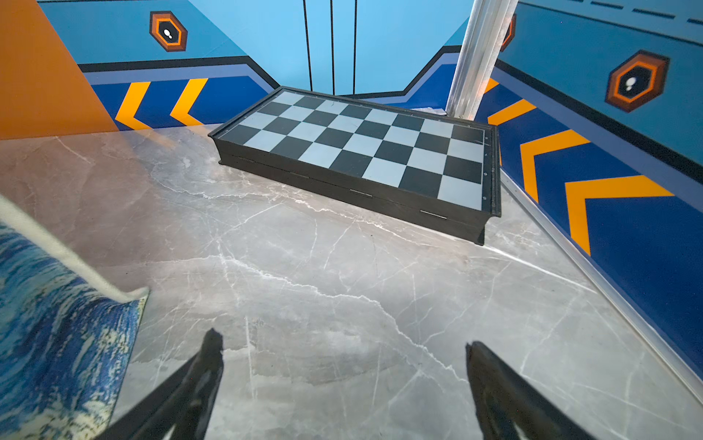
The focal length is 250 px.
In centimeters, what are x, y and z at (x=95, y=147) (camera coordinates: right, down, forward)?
(-34.8, -8.9, 34.3)

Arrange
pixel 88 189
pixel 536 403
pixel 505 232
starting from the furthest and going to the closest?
pixel 88 189
pixel 505 232
pixel 536 403

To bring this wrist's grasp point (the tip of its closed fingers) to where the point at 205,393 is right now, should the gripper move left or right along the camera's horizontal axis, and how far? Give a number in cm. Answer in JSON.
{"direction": "left", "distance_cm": 4.8}

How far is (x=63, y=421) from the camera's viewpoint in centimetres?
13.7

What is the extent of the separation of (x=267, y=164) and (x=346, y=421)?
0.233 meters

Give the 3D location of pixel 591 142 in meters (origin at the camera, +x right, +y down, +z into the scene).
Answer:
(0.267, -0.074, 0.266)

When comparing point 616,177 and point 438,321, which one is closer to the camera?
point 438,321

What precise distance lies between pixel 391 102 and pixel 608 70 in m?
0.278

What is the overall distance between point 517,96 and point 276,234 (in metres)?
0.376

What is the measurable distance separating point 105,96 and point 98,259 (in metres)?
0.295

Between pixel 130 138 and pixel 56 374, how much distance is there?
0.318 metres

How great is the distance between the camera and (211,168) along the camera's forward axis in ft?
1.020

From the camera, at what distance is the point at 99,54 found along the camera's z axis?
34.3 centimetres

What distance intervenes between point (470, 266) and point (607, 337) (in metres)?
0.098

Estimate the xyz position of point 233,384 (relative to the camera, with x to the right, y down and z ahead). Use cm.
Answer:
(-7.2, 10.1, 15.8)

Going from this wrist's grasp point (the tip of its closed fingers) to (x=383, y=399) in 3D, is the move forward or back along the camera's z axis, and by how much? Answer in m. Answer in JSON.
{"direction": "forward", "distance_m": 0.059}

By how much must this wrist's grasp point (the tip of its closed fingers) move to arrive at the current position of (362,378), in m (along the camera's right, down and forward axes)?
(0.011, 0.048, 0.066)

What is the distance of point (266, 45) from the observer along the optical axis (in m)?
0.366

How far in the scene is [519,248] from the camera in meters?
0.232

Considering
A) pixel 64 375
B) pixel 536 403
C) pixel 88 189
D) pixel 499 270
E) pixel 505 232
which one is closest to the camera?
pixel 536 403

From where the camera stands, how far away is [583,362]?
0.551 feet

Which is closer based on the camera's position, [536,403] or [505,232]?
[536,403]

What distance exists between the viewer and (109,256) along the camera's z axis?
8.71 inches

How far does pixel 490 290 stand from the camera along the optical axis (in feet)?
0.665

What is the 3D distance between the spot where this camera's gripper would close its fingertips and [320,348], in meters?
0.087

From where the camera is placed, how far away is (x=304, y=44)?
0.372 meters
